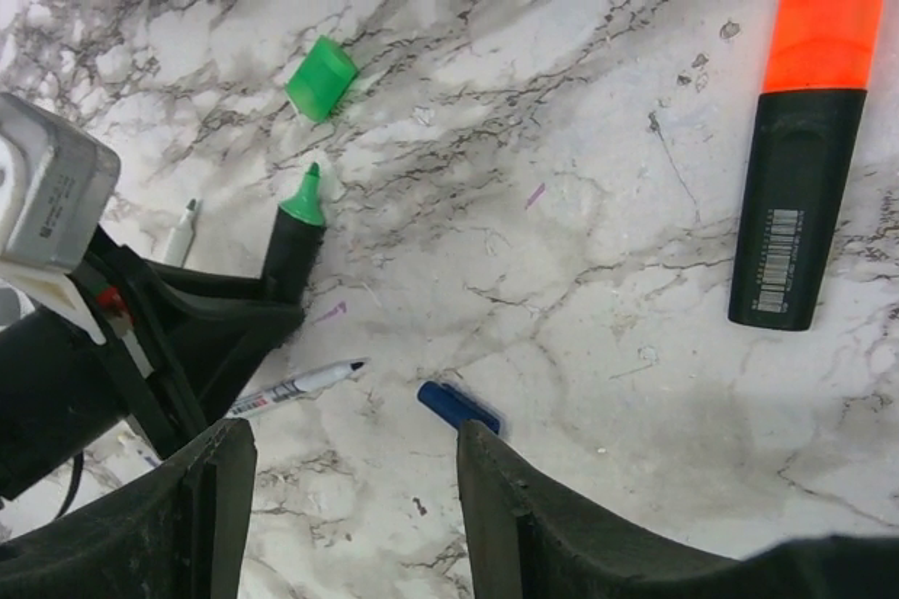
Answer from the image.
> Identify the one nearer the gripper fingertips: the small green plastic cap at x=323, y=79 or the orange highlighter at x=809, y=105.
orange highlighter
